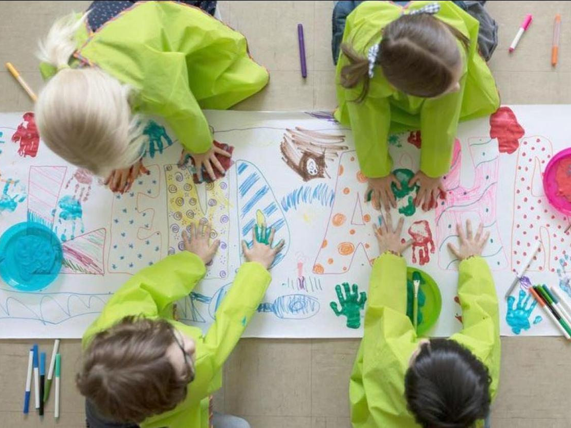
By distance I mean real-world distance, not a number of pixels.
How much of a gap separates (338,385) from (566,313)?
18.6 inches

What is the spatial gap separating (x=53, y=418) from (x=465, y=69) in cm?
104

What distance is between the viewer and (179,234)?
3.59 feet

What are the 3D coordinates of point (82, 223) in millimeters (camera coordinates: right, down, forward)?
(-420, 20, 1103)

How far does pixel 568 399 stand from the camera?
1064 millimetres

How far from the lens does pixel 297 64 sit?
3.75 feet

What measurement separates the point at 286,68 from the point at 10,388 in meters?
0.89

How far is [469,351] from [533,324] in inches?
11.5

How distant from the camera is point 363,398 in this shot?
38.6 inches

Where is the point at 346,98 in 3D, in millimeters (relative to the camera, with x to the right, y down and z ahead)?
(113, -215, 988)

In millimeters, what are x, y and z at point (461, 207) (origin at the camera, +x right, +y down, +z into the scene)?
(354, -13, 1067)

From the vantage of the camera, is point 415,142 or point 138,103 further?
point 415,142

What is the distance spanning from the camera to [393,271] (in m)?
1.03

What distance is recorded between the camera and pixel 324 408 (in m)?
1.08

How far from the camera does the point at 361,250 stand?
107 centimetres

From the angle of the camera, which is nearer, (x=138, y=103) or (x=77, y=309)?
(x=138, y=103)

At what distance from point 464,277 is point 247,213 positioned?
445 mm

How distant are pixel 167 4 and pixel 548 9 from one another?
797 mm

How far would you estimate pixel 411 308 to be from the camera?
1.05 m

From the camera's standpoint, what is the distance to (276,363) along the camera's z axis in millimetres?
1089
